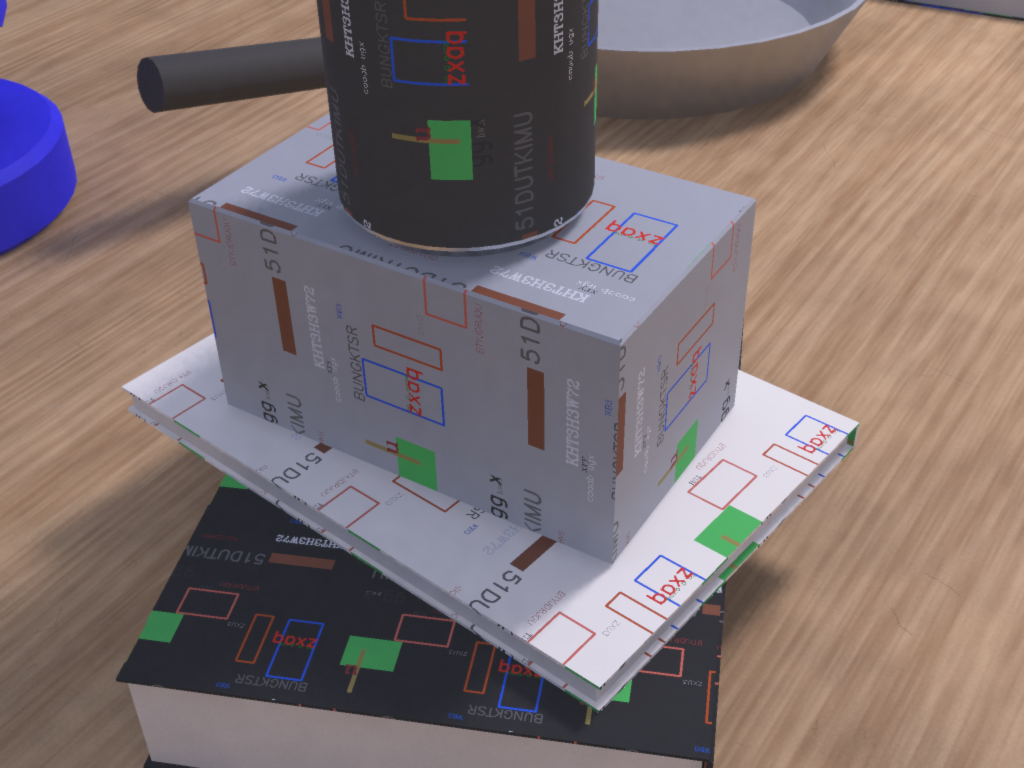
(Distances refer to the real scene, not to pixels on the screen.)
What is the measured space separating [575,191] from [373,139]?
5.1 cm

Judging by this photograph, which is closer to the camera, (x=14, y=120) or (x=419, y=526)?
(x=419, y=526)

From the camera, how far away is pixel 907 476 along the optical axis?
0.421m

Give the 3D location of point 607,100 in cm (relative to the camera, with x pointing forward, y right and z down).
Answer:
(61.8, 4.6, -13.5)

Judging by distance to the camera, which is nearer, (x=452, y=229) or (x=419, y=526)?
(x=452, y=229)

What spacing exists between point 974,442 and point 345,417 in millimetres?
215

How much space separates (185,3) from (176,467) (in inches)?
16.57

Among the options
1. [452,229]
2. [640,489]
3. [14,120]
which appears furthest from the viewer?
[14,120]

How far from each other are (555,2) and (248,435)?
0.520ft

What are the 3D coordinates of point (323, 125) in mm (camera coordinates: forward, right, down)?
(374, -54, -75)

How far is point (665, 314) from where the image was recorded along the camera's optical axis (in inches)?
11.99

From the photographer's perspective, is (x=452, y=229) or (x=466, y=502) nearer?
(x=452, y=229)

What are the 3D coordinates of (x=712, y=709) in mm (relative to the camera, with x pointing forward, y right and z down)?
(304, 47, 76)

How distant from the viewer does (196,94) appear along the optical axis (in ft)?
1.707

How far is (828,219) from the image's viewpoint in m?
0.550

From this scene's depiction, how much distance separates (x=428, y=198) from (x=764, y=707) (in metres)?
0.164

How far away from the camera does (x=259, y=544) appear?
0.351 m

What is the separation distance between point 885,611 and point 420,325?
0.163 metres

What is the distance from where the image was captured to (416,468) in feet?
1.150

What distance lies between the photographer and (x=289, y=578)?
13.41 inches

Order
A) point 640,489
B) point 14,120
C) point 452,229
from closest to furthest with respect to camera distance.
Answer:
point 452,229 < point 640,489 < point 14,120

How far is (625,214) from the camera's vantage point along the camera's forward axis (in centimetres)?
33.0

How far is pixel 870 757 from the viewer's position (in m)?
0.335
